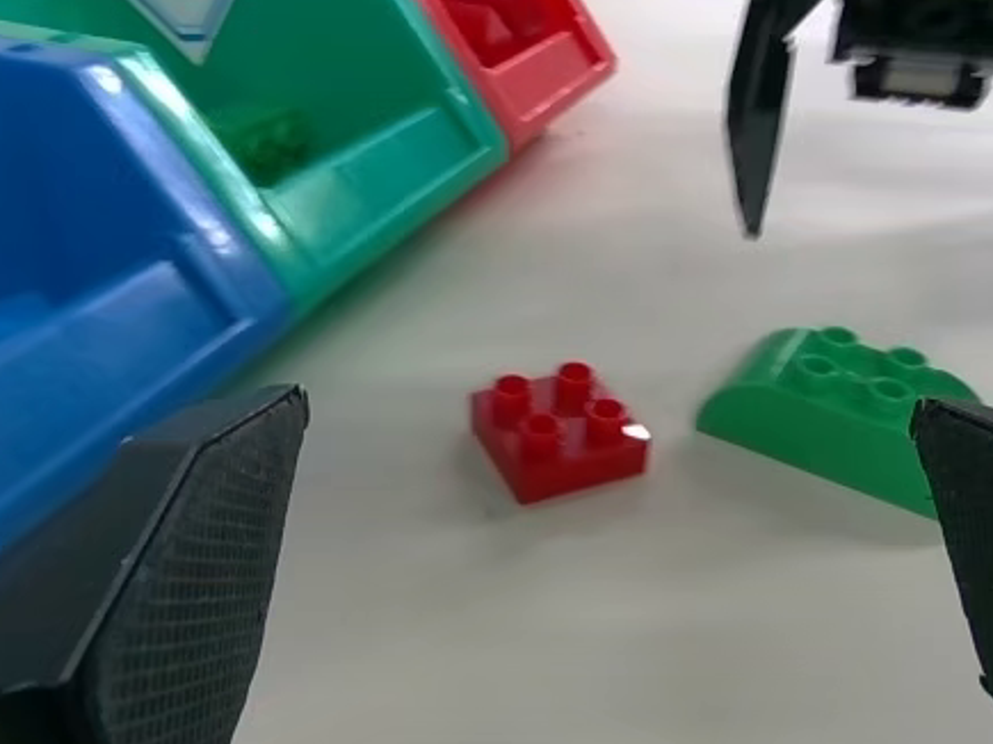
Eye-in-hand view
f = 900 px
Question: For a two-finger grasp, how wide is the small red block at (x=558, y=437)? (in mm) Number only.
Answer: 32

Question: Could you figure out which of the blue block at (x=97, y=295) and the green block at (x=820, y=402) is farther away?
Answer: green block

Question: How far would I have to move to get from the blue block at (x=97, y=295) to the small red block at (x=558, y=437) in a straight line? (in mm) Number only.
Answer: 92

